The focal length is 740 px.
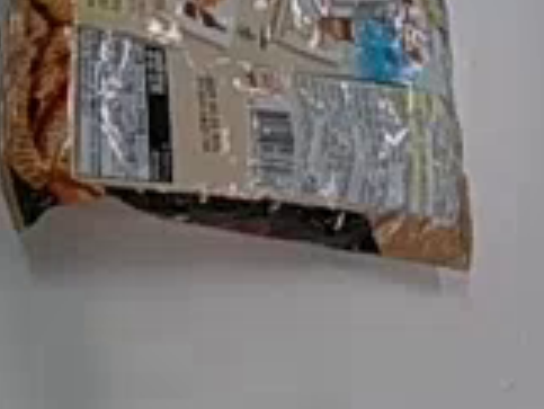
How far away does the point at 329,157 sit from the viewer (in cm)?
31.0

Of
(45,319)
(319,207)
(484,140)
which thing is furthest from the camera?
(484,140)

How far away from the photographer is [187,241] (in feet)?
1.01

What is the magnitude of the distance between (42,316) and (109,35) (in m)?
0.11

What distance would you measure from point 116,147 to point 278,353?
0.11 metres

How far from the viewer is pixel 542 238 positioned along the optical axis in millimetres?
391

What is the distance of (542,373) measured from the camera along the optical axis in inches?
14.22

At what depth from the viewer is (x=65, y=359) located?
0.27m

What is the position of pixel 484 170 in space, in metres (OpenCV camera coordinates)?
(0.112, -0.017, 0.390)

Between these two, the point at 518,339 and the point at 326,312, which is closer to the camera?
the point at 326,312

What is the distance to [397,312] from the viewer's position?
13.31 inches

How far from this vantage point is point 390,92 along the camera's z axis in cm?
33.3

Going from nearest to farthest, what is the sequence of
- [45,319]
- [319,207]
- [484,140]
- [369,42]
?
[45,319]
[319,207]
[369,42]
[484,140]

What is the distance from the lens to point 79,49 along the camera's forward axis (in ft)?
0.91

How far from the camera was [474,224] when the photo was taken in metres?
0.37

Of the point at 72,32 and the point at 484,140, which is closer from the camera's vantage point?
the point at 72,32

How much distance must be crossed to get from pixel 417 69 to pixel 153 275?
154 mm

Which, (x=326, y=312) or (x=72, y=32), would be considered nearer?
(x=72, y=32)

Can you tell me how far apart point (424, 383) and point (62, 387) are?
16.1 centimetres

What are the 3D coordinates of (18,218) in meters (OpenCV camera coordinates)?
(-0.091, 0.005, 0.263)

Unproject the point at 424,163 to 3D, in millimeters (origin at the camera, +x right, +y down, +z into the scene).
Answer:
(68, -18, 331)

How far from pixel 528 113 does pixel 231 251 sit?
0.673 feet
